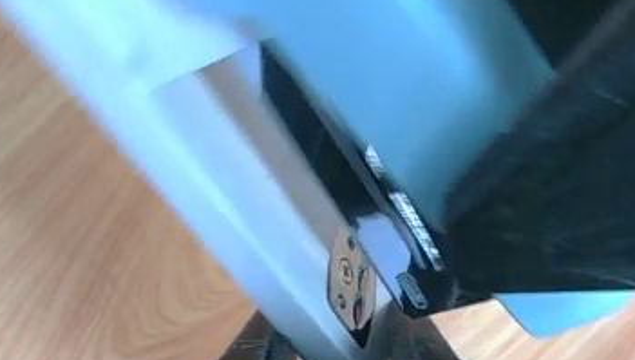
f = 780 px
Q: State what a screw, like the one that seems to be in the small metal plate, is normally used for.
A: Fastening parts together
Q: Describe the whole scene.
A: This is a blurry, tilted close-up of a pale blue and white object with a dark recess and a small metal plate near its lower end. A dark, black shape covers much of the right side. A brown surface with a wood-like grain is visible on the left and along the bottom.
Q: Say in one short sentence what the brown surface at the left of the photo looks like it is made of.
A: It looks like wood, with a visible grain.
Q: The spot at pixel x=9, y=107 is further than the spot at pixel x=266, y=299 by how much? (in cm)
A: 12.2 centimetres
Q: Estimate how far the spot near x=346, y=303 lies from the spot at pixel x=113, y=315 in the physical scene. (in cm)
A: 14.9 centimetres
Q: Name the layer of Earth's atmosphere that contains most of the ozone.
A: The stratosphere
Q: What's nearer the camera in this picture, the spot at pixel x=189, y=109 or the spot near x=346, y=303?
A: the spot at pixel x=189, y=109
